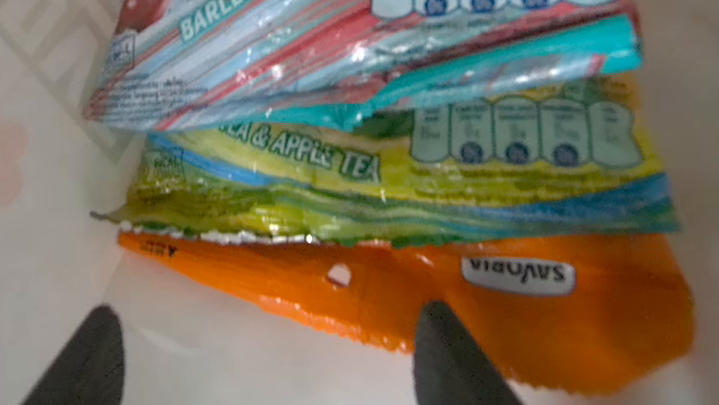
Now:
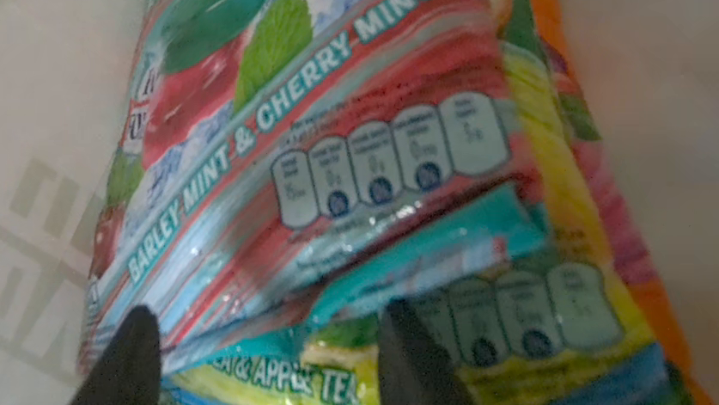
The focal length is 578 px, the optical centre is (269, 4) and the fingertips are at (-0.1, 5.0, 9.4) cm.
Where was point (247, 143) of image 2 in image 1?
out of view
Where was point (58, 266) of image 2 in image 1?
[81, 11]
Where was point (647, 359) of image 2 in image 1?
[656, 182]
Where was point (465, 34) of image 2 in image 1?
out of view
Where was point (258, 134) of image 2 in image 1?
out of view
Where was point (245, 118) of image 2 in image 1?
out of view
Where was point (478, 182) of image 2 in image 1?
[583, 12]
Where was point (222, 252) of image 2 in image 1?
[295, 28]
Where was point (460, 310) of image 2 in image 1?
[502, 119]
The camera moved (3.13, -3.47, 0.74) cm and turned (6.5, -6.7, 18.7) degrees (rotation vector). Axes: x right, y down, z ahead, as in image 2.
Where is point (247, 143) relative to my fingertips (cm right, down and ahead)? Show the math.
Same point in image 1: out of view, so can't triangulate
Depth by eye ≈ 12.3 cm
Right of the camera ≈ -0.5 cm
Down from the camera ≈ 2.8 cm
From the fingertips = (right, down, depth) − fingertips = (-0.5, 2.8, 12.3) − (-0.1, 5.0, 9.4) = (-0.4, -2.2, 2.9) cm
Between the fingers? no
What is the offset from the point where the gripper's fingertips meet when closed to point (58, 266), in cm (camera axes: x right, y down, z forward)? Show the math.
Same point in image 1: (81, 11)
Lens distortion: small, but non-square pixels can throw off triangulation
Depth by eye ≈ 16.7 cm
Right of the camera ≈ -6.1 cm
Down from the camera ≈ 7.1 cm
From the fingertips = (right, down, depth) − fingertips = (-6.1, 7.1, 16.7) − (-0.1, 5.0, 9.4) = (-6.0, 2.1, 7.3) cm
Between the fingers? no
